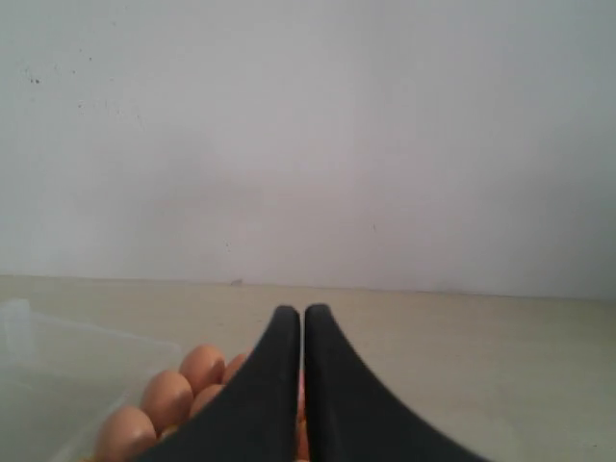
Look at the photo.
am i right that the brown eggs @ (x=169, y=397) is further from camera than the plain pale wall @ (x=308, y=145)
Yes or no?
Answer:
No.
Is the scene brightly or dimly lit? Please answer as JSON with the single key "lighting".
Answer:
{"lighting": "dim"}
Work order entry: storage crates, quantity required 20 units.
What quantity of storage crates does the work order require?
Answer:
The work order requires 20 units of storage crates.
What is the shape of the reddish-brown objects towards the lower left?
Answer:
The reddish-brown objects are rounded and egg-shaped.
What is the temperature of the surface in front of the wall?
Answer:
The temperature of the surface cannot be determined from the photo.
